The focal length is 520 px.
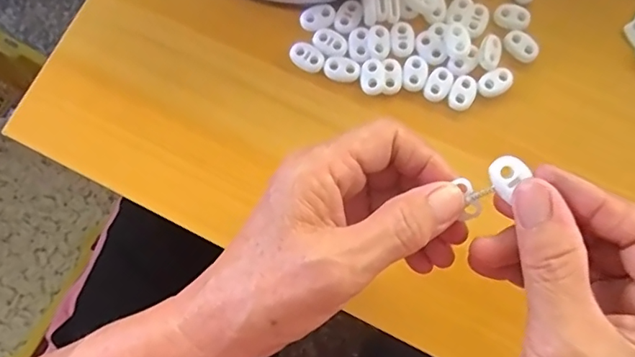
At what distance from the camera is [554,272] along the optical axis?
193 millimetres

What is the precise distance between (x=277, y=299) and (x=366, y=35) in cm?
19.0

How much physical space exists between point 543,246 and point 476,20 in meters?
0.180

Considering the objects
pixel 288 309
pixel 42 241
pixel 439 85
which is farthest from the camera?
pixel 42 241

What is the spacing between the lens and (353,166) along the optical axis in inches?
8.71

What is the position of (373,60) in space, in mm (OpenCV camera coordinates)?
(34, -73, 323)

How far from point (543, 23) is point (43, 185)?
2.339 feet

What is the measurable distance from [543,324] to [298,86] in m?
0.195

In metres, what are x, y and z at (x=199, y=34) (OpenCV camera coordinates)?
(-0.075, -0.091, 0.331)

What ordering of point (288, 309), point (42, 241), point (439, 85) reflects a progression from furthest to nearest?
1. point (42, 241)
2. point (439, 85)
3. point (288, 309)

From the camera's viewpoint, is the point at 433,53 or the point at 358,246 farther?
the point at 433,53

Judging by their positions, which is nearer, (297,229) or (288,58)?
(297,229)

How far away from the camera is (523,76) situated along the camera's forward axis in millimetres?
325

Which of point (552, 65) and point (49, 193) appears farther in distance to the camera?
point (49, 193)

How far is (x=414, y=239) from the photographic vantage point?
0.681ft

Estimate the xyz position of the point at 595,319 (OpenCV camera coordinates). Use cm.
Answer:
(9.8, 5.0, 18.6)

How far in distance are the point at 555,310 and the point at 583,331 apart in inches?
0.44

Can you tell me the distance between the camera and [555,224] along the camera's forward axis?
0.200 metres

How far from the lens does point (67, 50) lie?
0.332m

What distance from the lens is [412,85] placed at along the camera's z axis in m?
0.321

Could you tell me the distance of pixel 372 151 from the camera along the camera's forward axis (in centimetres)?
22.2

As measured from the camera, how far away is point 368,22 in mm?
329

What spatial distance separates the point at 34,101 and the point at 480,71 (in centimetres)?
28.0
